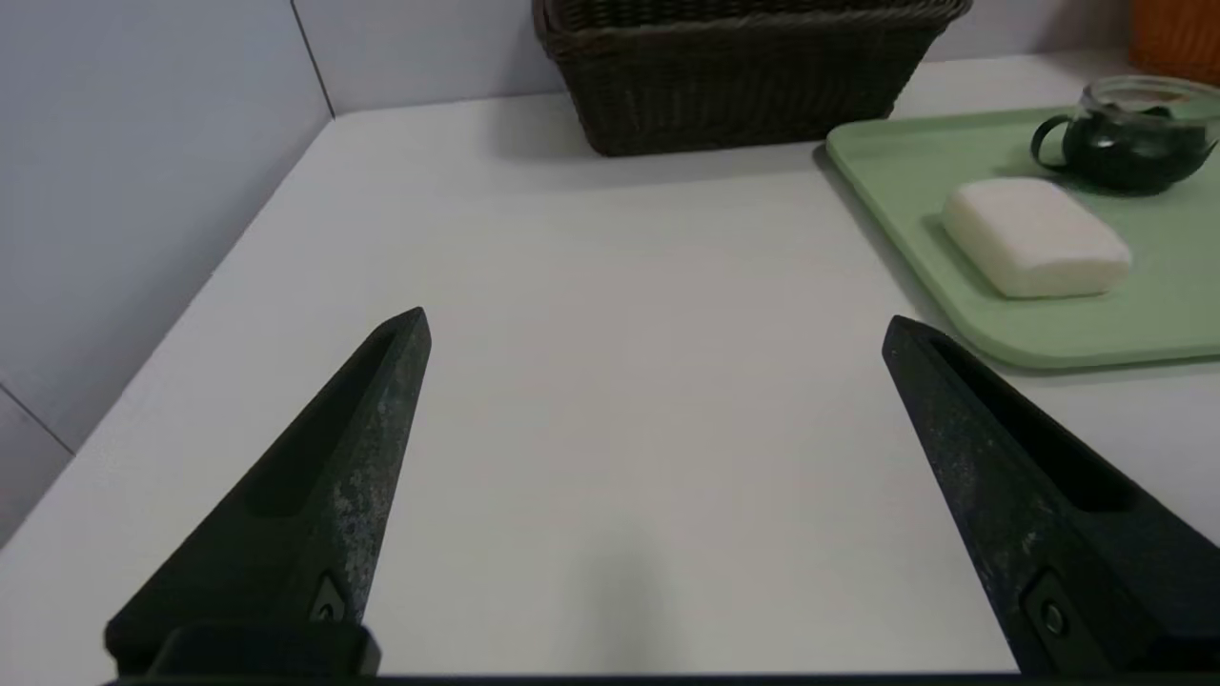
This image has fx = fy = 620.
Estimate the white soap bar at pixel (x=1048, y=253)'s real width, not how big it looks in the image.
Best guess: 85 millimeters.
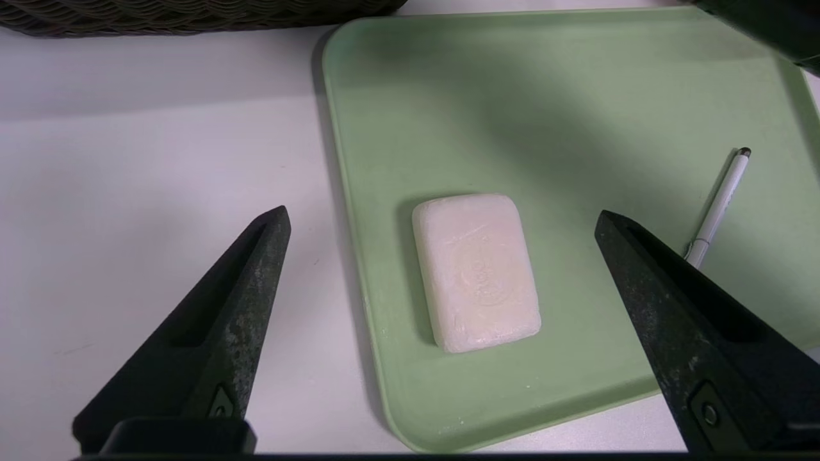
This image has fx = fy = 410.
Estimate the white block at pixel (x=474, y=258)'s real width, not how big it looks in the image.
Best guess: 61 millimeters.
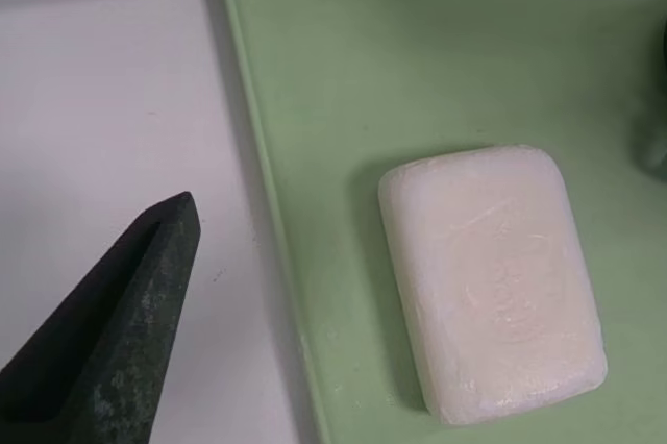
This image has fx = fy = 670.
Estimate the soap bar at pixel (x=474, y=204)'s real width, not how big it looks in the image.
Best guess: 61 millimeters.
